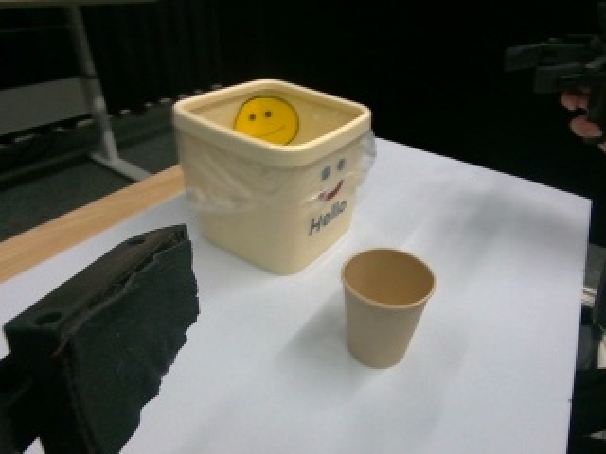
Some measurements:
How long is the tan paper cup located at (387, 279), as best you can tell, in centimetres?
9.6 centimeters
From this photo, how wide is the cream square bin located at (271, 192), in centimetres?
20.1 centimeters
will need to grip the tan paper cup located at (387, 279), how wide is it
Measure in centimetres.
6.2 centimeters
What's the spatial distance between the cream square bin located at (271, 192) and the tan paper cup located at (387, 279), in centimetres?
13.1 centimeters
